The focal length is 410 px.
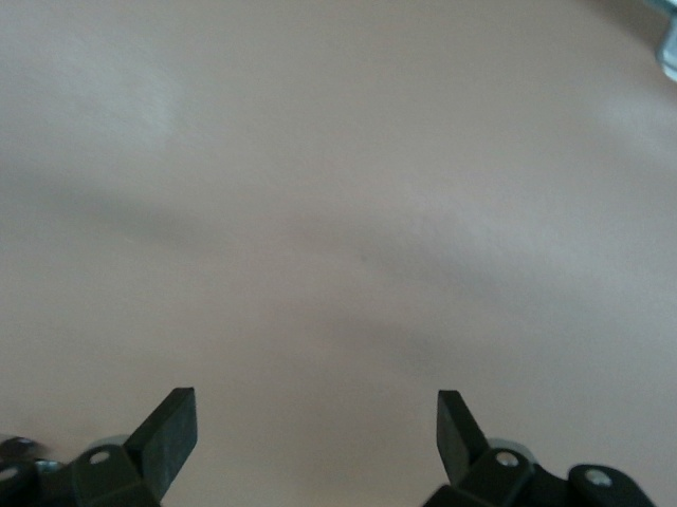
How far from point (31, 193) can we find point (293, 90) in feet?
0.753

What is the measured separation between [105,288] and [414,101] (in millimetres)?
314

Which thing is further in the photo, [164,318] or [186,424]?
[164,318]

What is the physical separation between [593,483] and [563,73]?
1.250ft

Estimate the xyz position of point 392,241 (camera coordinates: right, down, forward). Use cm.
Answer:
(4.7, -1.5, 38.0)

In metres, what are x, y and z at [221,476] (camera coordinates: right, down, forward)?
(-0.120, 0.219, 0.406)

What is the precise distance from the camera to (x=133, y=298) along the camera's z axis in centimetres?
35.8

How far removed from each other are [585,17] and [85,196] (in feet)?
1.509

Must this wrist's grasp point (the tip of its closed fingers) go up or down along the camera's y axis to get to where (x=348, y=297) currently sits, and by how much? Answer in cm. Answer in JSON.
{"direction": "up", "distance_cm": 2.5}

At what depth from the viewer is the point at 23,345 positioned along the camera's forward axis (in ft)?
1.161

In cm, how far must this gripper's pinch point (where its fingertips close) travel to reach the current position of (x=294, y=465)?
29.4

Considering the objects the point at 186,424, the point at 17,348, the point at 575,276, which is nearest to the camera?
the point at 186,424

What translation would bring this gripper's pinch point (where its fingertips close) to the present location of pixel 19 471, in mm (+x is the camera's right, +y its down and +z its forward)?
(-66, -11, -67)

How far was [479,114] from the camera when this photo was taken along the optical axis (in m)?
0.367

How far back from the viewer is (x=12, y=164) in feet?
1.061

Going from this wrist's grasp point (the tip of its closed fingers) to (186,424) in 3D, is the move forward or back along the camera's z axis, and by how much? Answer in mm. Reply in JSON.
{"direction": "back", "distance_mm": 21}

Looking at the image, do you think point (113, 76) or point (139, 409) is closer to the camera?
point (113, 76)

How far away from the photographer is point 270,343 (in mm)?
384

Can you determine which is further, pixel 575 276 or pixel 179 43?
pixel 575 276

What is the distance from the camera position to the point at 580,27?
36.3 centimetres

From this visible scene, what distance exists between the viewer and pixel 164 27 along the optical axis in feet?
1.044

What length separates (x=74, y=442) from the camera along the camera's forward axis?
1.241ft

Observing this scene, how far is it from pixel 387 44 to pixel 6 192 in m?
0.334

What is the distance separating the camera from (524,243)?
399mm

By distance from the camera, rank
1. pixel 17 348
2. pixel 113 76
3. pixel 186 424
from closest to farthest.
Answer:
pixel 186 424 → pixel 113 76 → pixel 17 348

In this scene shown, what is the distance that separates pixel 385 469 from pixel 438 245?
244 millimetres

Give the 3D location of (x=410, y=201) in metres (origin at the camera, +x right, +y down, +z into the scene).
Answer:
(0.063, -0.052, 0.375)
